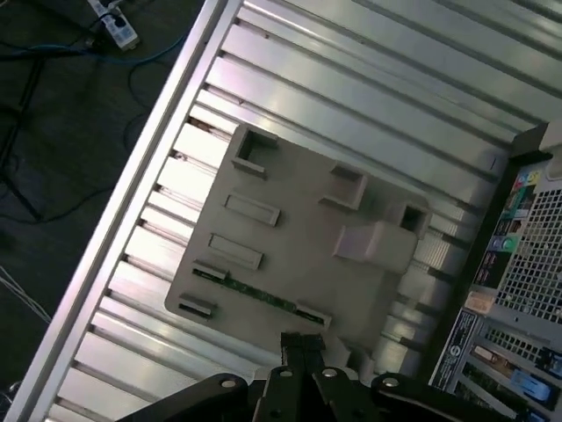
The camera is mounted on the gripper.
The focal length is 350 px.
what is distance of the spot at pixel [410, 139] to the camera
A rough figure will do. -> roughly 15 inches
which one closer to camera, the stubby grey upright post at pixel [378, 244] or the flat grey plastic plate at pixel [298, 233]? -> the stubby grey upright post
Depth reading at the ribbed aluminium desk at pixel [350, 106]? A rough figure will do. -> roughly 15 inches
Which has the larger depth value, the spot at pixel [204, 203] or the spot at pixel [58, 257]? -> the spot at pixel [58, 257]
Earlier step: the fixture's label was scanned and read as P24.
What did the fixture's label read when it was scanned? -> P24
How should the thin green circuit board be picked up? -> Gently, by its edges.
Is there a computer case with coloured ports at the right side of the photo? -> Yes, part of a computer case with coloured ports is visible on the right.
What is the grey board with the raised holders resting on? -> It is resting on the ribbed metal table.
